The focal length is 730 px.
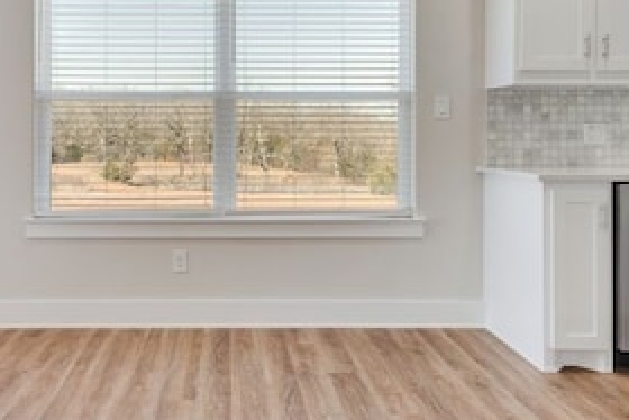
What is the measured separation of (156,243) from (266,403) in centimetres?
133

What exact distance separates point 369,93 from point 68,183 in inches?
68.0

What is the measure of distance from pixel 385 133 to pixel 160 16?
54.9 inches

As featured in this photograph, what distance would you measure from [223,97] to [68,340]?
151cm

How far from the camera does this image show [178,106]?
3.92 m

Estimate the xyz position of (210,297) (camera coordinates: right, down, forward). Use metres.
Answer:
(-0.58, 0.47, 4.02)

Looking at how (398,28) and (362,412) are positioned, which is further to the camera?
(398,28)

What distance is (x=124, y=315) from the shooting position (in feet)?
12.9

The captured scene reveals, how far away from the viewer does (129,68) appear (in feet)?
12.6

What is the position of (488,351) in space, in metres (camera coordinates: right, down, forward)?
(0.83, 0.67, 3.78)

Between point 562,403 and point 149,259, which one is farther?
point 149,259

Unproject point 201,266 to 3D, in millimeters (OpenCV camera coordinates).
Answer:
(-629, 302, 3998)

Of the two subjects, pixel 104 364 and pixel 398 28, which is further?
pixel 398 28

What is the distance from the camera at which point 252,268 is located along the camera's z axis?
4032 mm

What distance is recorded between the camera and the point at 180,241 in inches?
156

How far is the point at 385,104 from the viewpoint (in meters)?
4.08

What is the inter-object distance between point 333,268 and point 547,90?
149 centimetres

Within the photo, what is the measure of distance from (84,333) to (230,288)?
810mm

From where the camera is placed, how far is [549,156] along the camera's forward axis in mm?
4099

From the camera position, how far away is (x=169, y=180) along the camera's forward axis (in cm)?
397

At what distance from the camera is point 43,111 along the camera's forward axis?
3830mm
